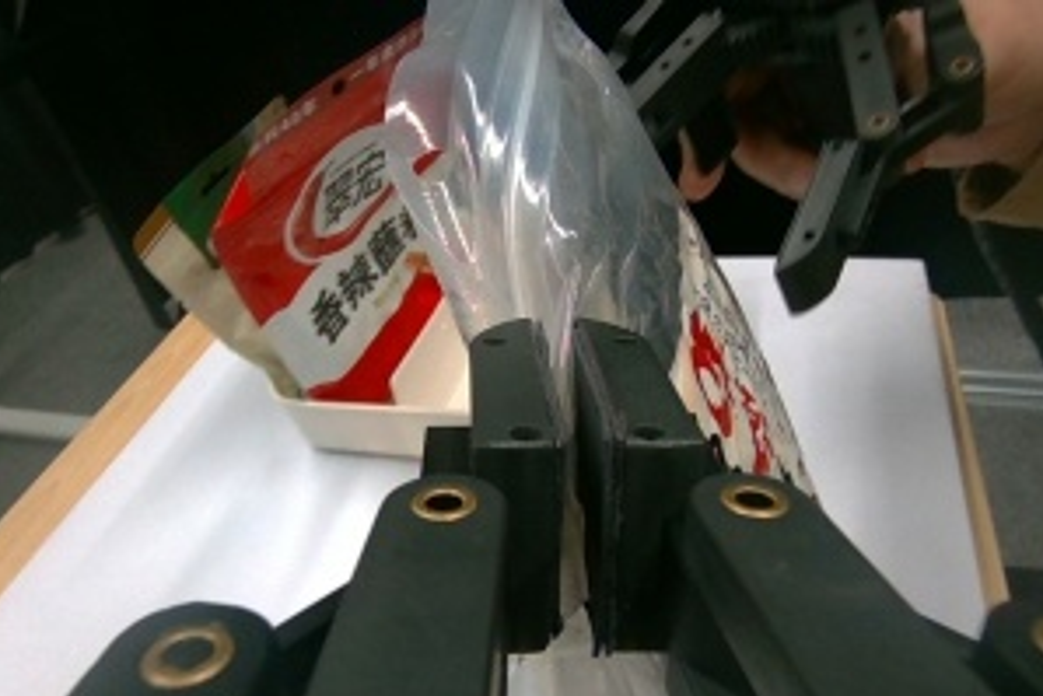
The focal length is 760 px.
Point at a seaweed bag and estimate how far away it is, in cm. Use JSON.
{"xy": [561, 239], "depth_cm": 12.3}
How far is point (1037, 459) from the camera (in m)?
1.156
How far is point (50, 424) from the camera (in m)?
1.667
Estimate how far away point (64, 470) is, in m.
0.532
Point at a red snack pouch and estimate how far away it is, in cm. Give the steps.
Position in the image: (316, 236)
Opposite edges: (313, 90), (337, 397)
Span in the image = √((337 - 313)² + (397 - 90)²) = 308 px
True span ≈ 16.3 cm
Distance = focal length × true span / span in the image = 760 × 16.3 / 308 = 40.2 cm
